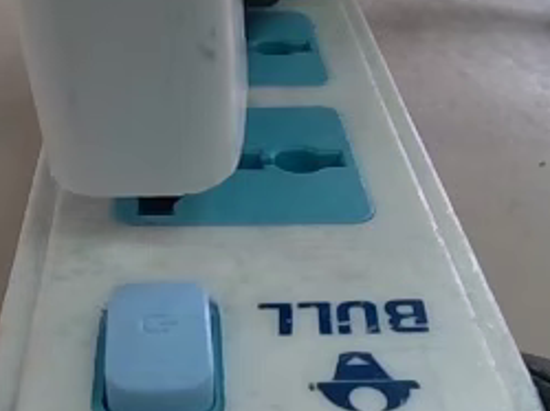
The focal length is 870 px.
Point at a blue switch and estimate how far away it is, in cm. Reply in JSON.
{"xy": [157, 328], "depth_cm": 8.7}
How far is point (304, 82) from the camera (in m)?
0.14
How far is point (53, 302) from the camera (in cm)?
9.7
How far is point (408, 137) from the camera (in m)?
0.13
